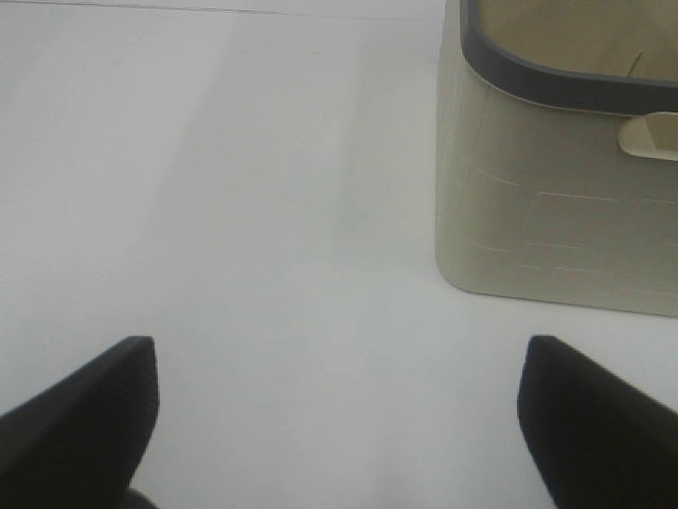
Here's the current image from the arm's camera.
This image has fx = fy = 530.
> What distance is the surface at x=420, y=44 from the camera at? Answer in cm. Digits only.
62.6
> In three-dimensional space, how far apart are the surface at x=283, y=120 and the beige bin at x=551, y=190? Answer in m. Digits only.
0.302
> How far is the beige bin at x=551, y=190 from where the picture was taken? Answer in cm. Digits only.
30.6
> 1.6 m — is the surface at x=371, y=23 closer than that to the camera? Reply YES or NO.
YES
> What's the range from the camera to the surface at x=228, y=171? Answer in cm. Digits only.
48.6
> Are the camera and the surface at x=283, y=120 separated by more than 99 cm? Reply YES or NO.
NO
